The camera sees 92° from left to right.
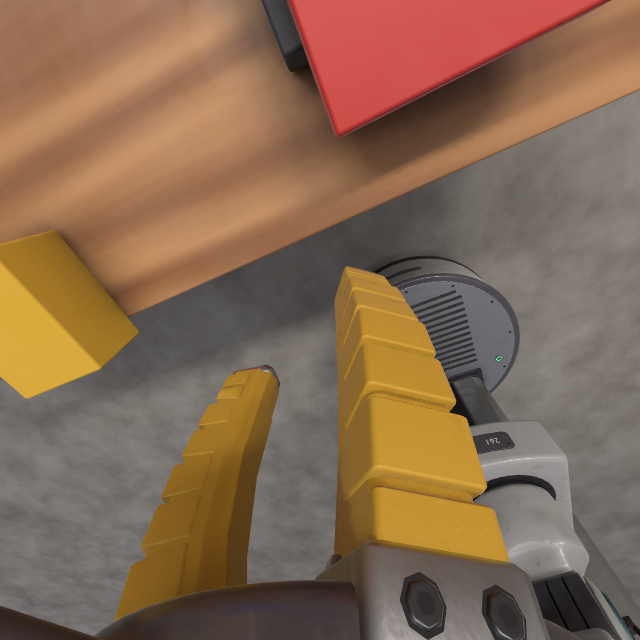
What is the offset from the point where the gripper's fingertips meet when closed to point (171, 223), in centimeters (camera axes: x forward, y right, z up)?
(6.7, -10.6, 8.8)

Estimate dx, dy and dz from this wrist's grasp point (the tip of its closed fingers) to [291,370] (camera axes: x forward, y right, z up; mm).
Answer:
(1184, -129, -197)

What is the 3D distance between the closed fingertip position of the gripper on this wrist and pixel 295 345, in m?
1.131

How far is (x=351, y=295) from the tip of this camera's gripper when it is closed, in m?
0.061

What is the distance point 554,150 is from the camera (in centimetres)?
91.7

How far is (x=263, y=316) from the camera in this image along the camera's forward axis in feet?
3.938

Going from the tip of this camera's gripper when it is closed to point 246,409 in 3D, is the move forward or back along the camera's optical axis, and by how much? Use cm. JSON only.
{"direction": "back", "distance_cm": 2.1}

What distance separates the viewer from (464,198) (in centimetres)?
98.4

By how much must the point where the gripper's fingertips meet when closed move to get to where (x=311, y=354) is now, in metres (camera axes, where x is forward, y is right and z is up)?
(1.142, -0.041, -0.123)

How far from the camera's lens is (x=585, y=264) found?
42.53 inches

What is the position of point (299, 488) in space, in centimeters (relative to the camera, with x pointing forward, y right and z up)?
(171.2, -11.5, -94.8)

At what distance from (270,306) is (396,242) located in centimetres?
52.1

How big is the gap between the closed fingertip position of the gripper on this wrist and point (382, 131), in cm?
14.3

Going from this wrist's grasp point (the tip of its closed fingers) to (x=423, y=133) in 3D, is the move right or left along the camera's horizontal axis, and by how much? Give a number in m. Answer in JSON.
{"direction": "right", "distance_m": 0.056}

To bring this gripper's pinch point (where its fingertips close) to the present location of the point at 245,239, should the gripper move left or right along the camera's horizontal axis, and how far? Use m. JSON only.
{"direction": "left", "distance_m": 0.057}

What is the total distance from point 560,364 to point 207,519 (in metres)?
1.599

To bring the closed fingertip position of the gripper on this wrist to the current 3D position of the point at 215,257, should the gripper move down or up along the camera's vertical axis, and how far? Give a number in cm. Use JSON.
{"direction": "up", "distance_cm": 6.7}

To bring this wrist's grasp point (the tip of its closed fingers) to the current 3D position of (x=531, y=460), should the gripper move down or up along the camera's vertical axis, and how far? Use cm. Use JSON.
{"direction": "down", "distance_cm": 19.2}

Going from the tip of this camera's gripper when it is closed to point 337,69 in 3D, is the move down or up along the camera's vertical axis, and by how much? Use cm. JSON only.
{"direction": "up", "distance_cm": 12.4}

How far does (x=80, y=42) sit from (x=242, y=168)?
10.0 centimetres
